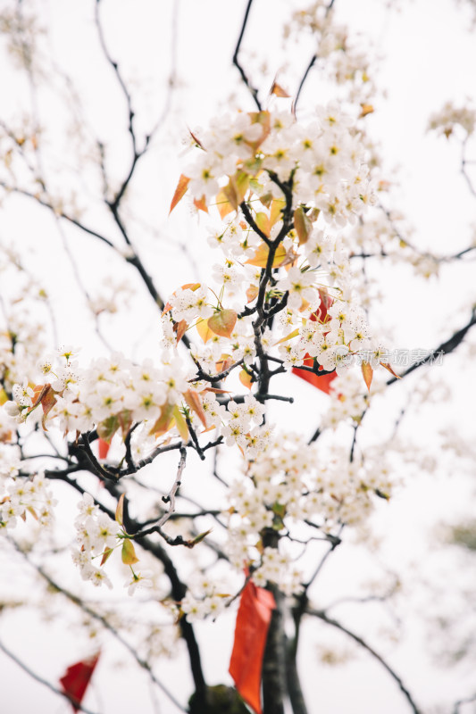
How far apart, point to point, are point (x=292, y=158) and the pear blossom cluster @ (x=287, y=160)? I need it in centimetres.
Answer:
0.5
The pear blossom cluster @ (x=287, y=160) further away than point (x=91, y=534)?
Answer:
no
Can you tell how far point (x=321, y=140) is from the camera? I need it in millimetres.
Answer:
453
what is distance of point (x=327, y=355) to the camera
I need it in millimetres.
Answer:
578
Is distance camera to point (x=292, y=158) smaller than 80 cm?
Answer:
yes
